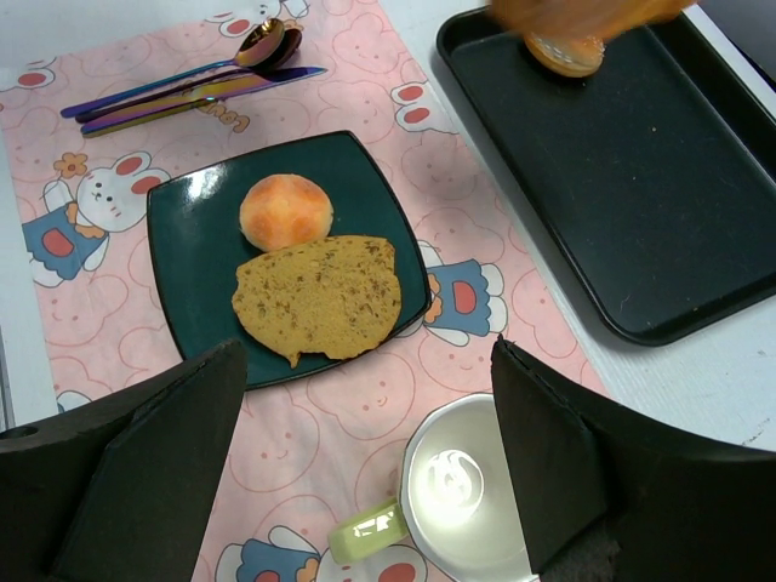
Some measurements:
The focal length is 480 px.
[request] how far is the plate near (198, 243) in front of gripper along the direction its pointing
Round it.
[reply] 17 cm.
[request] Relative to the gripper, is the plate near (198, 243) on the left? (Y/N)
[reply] Y.
